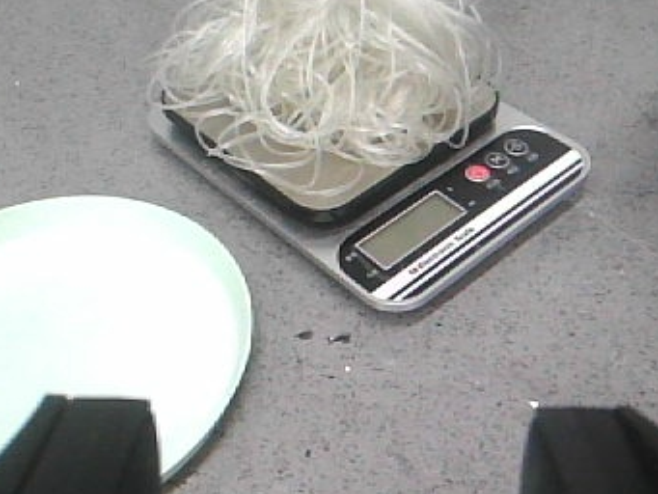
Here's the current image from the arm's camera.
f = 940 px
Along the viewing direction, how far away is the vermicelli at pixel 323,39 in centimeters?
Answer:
43.6 centimeters.
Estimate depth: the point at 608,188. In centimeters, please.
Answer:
48.3 centimeters.
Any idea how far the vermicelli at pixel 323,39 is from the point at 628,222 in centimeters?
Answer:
17.4 centimeters.
